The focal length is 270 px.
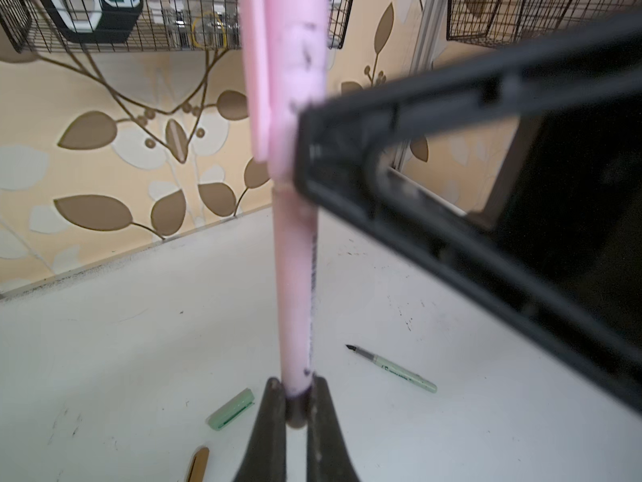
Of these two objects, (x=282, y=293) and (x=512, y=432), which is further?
(x=512, y=432)

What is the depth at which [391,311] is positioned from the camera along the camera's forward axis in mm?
451

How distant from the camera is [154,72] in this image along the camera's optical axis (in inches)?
15.75

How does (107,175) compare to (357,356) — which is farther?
(107,175)

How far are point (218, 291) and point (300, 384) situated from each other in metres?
0.41

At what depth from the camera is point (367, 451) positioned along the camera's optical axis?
31.4cm

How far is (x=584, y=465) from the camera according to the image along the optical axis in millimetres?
328

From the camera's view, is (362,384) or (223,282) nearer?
(362,384)

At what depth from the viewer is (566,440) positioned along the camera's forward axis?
344 millimetres

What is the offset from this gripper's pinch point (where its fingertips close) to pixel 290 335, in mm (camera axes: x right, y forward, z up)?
(1, -18, 25)

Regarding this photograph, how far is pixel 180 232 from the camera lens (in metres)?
0.57

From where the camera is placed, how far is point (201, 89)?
1.482ft

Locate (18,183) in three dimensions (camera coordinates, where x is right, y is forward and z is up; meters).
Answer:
(-0.464, 0.370, 0.082)

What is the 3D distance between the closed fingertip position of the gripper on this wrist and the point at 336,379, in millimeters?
302

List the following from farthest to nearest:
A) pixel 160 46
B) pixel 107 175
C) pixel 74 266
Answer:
pixel 74 266 → pixel 107 175 → pixel 160 46

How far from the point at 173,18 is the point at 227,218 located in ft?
1.31

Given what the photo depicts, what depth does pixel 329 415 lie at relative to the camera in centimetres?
7.4

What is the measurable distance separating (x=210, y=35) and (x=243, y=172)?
1.018 ft

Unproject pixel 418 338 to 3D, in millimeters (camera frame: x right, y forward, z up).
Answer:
(145, 421, -137)

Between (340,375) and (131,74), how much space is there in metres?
0.52

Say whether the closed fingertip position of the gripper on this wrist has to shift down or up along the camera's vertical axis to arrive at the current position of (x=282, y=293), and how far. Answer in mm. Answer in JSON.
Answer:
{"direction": "up", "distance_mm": 38}

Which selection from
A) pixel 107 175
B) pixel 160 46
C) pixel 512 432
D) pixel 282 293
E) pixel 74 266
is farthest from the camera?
pixel 74 266

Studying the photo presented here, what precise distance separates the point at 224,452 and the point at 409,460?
20.9cm

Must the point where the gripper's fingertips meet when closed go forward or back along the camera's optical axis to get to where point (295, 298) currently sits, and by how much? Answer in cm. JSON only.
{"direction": "back", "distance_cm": 2.3}

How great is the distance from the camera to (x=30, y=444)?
0.923ft

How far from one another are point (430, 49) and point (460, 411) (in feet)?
2.34

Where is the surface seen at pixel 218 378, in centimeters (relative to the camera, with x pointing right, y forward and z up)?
(-13.9, 35.2, -17.4)
